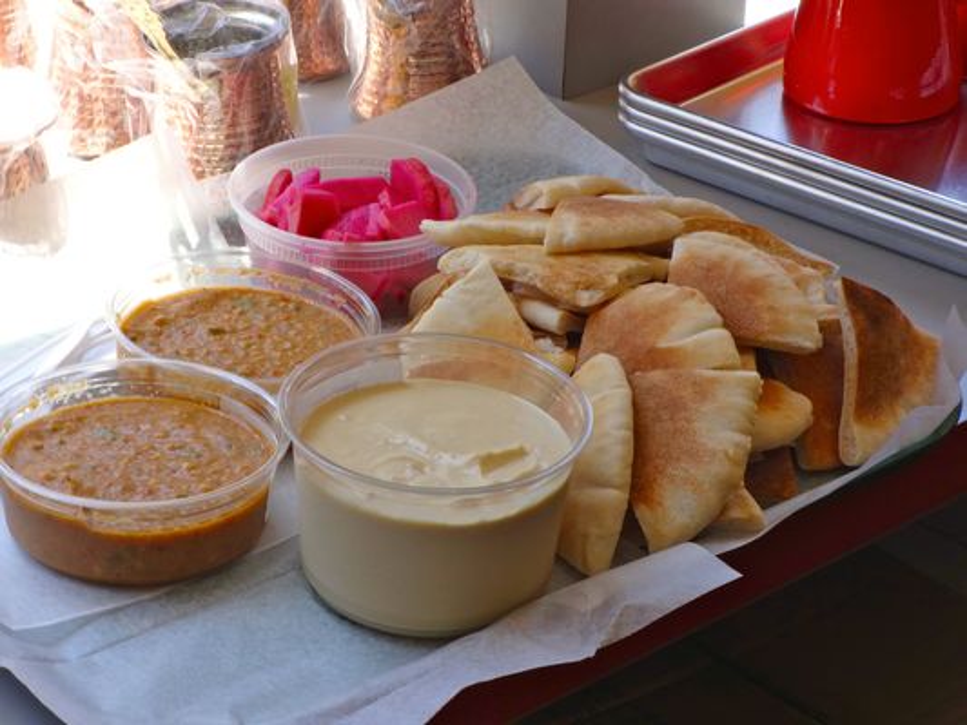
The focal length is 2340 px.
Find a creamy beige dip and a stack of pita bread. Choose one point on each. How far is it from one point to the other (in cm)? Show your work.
Creamy beige dip: pixel (430, 506), depth ≈ 83.1 cm
Stack of pita bread: pixel (681, 354), depth ≈ 94.2 cm
Offset in the image plane ≈ 11.2 cm
Depth offset = 94.2 − 83.1 = 11.1 cm
Total distance = √(offset in the image plane² + depth offset²) = √(11.2² + 11.1²) = 15.8 cm
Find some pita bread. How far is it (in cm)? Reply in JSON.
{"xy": [599, 470], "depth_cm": 89.8}
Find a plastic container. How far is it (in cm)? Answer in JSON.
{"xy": [429, 526], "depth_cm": 82.9}
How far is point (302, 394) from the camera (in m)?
0.88
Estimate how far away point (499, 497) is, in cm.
83.5
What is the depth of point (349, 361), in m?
0.90
